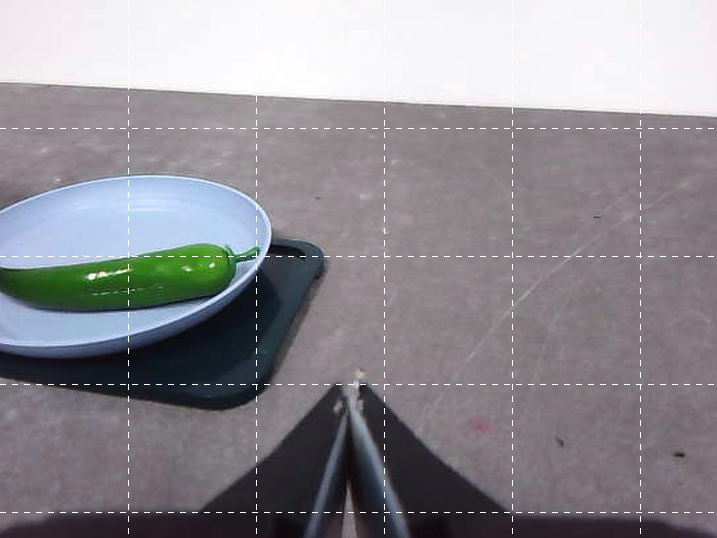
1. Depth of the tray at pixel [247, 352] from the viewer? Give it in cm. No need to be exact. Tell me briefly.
33 centimetres from the camera.
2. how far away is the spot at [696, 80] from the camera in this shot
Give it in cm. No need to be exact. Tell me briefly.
67 centimetres from the camera.
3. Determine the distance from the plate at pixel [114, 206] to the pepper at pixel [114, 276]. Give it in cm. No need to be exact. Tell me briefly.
I get 13 centimetres.
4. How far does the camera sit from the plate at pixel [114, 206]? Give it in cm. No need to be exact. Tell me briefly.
It's 45 centimetres away.
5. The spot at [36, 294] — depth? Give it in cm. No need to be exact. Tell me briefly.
Close to 34 centimetres.
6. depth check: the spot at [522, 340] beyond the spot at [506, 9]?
No.
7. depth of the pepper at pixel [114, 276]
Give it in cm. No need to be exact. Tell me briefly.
I'd estimate 34 centimetres.
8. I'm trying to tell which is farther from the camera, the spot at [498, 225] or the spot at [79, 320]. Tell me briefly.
The spot at [498, 225].
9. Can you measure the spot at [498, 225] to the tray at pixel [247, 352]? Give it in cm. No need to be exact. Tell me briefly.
Roughly 23 centimetres.
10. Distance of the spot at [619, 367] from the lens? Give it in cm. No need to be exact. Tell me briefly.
Somewhere near 33 centimetres.
